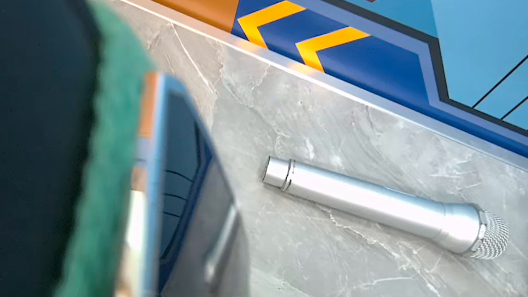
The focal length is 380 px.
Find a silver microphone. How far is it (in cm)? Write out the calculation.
Location: (384, 206)
Opposite edges: (263, 180), (507, 239)
Apparent size = √((507 − 263)² + (239 − 180)²) = 251 px
True size ≈ 23.4 cm
Depth = focal length × true size / apparent size = 380 × 23.4 / 251 = 35.4 cm
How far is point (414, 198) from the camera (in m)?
0.364
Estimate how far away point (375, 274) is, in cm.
35.7
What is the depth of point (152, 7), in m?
0.490
